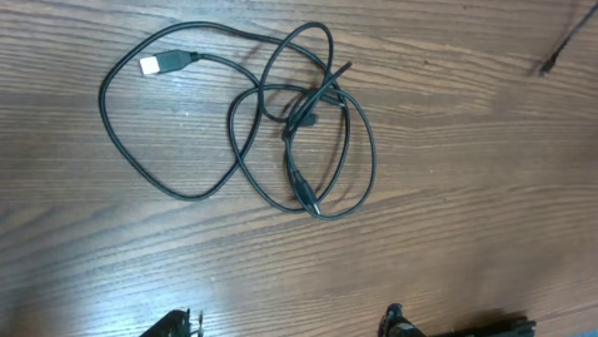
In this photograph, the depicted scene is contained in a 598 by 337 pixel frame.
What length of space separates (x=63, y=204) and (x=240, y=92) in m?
0.180

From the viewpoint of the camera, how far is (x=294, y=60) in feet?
1.281

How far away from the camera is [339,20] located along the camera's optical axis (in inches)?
15.81

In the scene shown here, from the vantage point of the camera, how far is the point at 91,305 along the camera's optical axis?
35.7 centimetres

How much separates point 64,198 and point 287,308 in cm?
24.8

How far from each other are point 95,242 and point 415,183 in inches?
13.48

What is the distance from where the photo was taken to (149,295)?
376mm

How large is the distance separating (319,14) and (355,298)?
31.4 centimetres

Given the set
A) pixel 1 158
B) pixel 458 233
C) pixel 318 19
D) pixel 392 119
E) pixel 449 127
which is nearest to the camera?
pixel 1 158

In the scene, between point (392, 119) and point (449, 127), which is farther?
point (449, 127)

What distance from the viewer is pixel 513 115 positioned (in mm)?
516

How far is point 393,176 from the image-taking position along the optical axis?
0.462 m

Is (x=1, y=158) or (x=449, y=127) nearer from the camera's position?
(x=1, y=158)

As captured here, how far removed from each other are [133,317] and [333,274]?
0.213 metres

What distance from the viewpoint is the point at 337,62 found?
0.408m

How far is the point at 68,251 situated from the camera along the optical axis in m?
0.341

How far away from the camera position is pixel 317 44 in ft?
1.301

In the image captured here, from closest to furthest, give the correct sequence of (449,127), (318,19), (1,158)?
(1,158)
(318,19)
(449,127)

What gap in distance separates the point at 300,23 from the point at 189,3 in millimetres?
102

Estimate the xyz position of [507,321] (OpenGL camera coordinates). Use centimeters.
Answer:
(30.7, -22.5, -59.0)

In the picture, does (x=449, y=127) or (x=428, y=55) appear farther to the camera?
(x=449, y=127)

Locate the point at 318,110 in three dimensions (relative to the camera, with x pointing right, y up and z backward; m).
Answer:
(0.019, 0.057, -0.410)

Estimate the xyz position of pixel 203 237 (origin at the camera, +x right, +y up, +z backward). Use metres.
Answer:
(-0.092, -0.066, -0.387)
